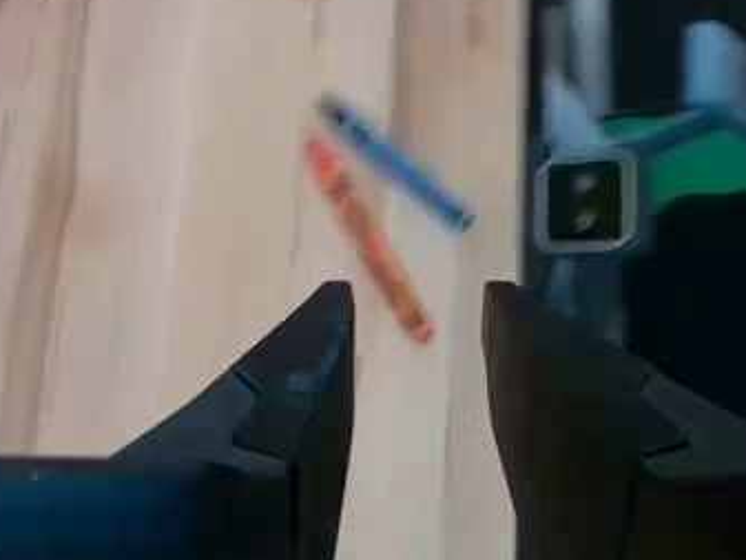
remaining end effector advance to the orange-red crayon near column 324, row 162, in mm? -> approximately 150 mm
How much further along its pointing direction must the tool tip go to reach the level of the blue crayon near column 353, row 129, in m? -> approximately 0.164 m
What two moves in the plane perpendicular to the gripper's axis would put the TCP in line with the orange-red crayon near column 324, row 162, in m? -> left by 0.024 m, down by 0.022 m
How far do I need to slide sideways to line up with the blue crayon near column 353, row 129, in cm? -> left by 1.4 cm
